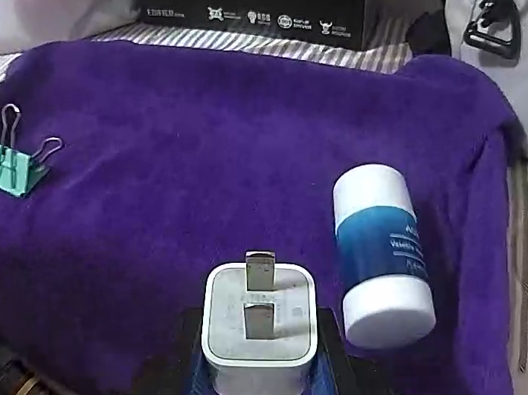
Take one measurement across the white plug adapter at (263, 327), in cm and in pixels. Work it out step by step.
Real size ≈ 2.7 cm
Edges: (202, 327), (316, 327)
Apparent size = 316 - 202 = 114 px
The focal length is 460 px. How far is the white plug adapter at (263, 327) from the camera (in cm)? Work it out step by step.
Distance from the camera = focal length · real size / apparent size = 460 · 2.7 / 114 = 10.9 cm
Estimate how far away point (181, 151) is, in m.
0.271
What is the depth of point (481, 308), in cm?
16.0
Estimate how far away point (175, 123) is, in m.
0.290
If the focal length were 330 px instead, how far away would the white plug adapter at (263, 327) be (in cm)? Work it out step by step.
Distance from the camera = focal length · real size / apparent size = 330 · 2.7 / 114 = 7.8 cm
